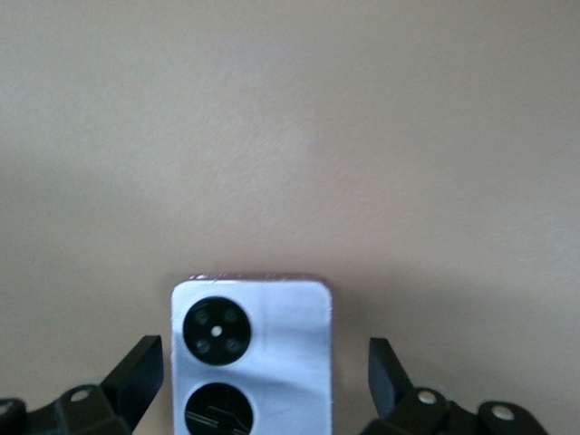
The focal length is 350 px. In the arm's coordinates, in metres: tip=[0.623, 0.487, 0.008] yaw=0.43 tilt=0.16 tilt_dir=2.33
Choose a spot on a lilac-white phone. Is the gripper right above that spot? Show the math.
Lilac-white phone: pixel (253, 357)
Spot straight below the gripper: (269, 346)
Offset right in the picture ≈ -0.006 m
Offset up in the picture ≈ -0.002 m
Picture right, in the arm's axes = (cos(yaw), sin(yaw)) = (cos(0.43), sin(0.43)) = (0.909, 0.417)
Picture up, in the arm's axes = (-sin(yaw), cos(yaw)) = (-0.417, 0.909)
Move = offset right · picture right + offset up · picture up = -0.006 · (0.909, 0.417) + (-0.002) · (-0.417, 0.909) = (-0.005, -0.004) m
New position = tip + move = (0.623, 0.487) + (-0.005, -0.004) = (0.618, 0.483) m
Length of the move = √((-0.005)² + (-0.004)²) = 0.006 m
Lined up (within 0.02 m)? 0.006 < 0.02, so yes
